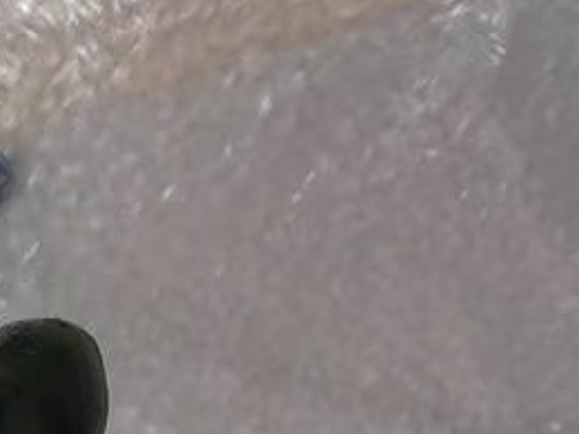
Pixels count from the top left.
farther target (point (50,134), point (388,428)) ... point (388,428)
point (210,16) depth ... 0.268 metres
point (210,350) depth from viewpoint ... 0.313 metres
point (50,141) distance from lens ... 0.274 metres
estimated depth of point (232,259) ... 0.300 metres
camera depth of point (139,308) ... 0.301 metres
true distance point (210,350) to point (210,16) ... 0.112 metres
